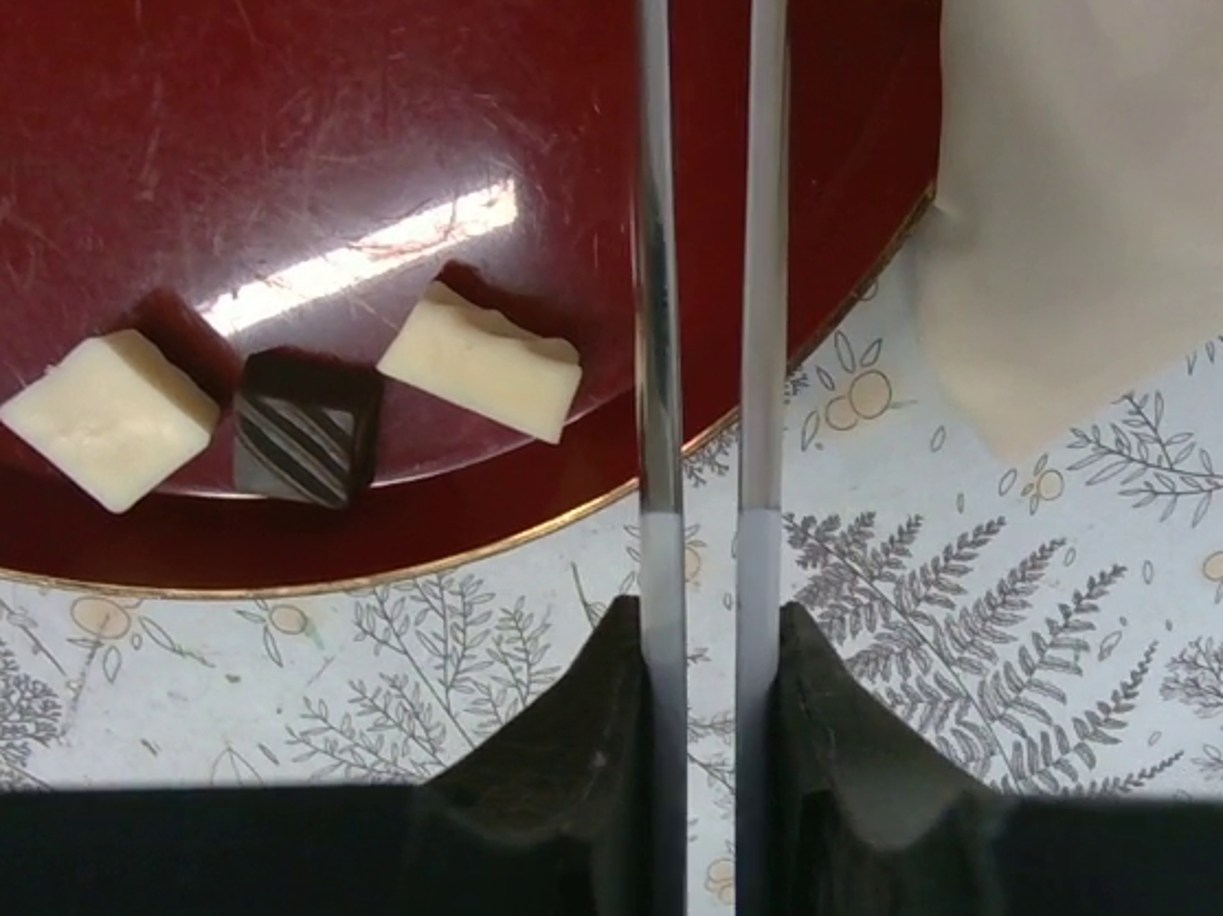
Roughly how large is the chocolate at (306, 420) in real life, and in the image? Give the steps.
Physical size ≈ 2.8 cm
Edge pixels: (293, 499), (317, 360)
Apparent size = √((317 − 293)² + (499 − 360)²) = 141 px
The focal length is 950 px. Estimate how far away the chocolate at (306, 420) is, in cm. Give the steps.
Distance = focal length × physical size / apparent size = 950 × 2.8 / 141 = 18.9 cm
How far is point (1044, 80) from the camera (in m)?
0.142
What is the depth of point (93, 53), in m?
0.163
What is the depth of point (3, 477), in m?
0.191
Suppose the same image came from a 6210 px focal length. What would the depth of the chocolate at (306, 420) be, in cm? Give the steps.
Distance = focal length × physical size / apparent size = 6210 × 2.8 / 141 = 123.3 cm
